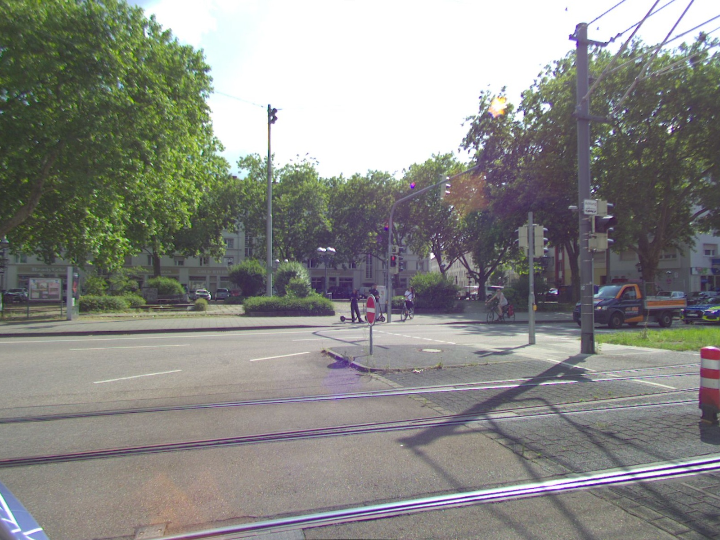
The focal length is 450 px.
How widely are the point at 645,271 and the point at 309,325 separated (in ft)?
101

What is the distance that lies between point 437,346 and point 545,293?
21.0 metres

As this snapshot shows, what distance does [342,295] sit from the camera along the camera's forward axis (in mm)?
73288

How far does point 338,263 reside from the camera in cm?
5032

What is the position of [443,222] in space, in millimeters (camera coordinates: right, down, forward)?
(10313, -5786, 55809)

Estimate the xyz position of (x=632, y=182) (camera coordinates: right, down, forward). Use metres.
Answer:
(18.03, -5.65, 29.99)

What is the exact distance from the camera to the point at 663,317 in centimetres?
2011

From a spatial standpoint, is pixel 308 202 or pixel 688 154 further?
pixel 308 202

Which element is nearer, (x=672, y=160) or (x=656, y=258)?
(x=672, y=160)

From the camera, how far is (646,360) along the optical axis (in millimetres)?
9228

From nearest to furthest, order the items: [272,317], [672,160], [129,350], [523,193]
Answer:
1. [129,350]
2. [272,317]
3. [672,160]
4. [523,193]

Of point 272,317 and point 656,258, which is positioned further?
point 656,258

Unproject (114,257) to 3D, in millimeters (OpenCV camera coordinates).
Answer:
(-19796, -979, 35781)

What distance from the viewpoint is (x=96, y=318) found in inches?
928

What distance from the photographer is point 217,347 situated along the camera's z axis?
1280 centimetres

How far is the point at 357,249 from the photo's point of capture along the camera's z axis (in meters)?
63.2

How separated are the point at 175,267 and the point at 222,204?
26063 mm

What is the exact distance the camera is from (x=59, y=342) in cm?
1500

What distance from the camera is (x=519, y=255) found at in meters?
49.4

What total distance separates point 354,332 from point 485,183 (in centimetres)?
3514

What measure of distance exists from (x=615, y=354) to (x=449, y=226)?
4514 cm

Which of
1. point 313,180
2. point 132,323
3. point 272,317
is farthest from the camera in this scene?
point 313,180

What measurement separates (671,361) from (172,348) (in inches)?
486
